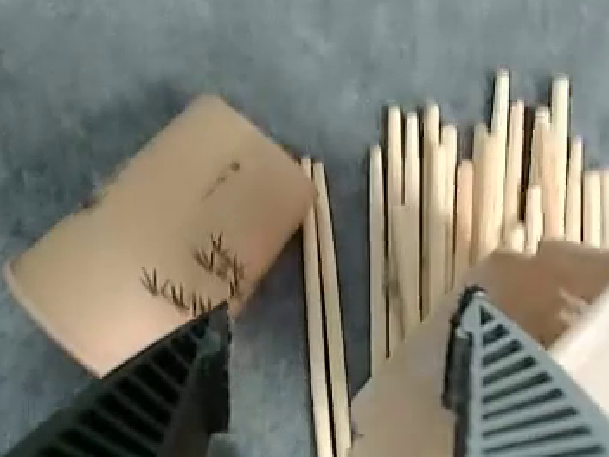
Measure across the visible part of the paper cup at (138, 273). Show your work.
Real span: about 8.8 cm
Endpoints: (59, 344), (282, 147)
Span in the image = sqrt((282 - 59)^2 + (344 - 147)^2) = 298 px
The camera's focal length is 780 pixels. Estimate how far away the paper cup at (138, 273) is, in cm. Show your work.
Depth = focal length * real span / span in the image = 780 * 8.8 / 298 = 23.0 cm
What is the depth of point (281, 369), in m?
0.282
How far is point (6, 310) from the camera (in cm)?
30.7
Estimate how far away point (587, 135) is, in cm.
27.0
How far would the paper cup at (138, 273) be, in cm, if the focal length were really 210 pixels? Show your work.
Depth = focal length * real span / span in the image = 210 * 8.8 / 298 = 6.2 cm
